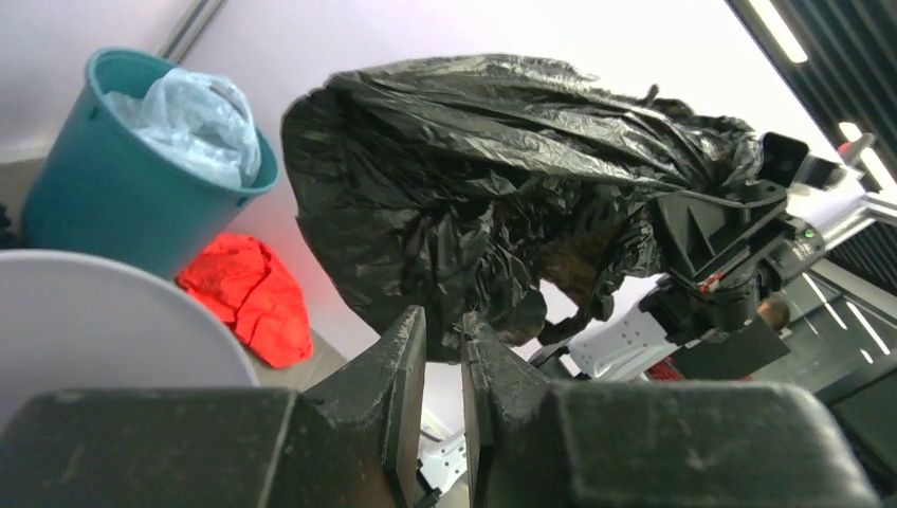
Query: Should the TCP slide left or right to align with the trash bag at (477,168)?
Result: right
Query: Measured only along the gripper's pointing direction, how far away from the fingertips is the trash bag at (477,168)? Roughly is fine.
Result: 0.08 m
